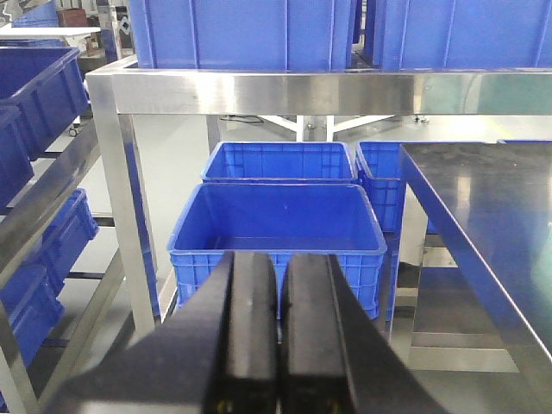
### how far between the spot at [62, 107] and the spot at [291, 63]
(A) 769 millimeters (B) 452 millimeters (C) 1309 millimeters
A

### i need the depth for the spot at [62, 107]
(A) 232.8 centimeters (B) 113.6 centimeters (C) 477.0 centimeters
B

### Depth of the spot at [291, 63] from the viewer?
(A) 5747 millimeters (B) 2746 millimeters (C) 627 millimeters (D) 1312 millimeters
C

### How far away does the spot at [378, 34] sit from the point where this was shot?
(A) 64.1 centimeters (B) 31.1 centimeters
A

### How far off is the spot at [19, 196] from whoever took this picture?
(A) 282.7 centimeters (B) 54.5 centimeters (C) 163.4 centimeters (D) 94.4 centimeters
D

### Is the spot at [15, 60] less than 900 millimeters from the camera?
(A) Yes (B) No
B

